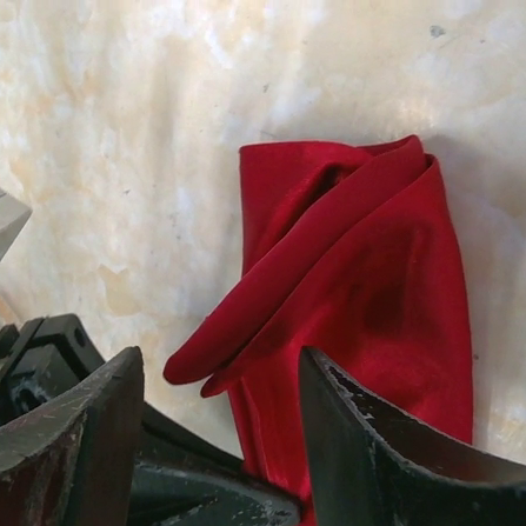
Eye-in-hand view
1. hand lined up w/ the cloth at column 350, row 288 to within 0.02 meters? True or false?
false
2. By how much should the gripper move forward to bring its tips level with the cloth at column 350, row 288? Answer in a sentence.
In the pointing direction, the distance still to close between the jaws and the cloth at column 350, row 288 is 20 millimeters.
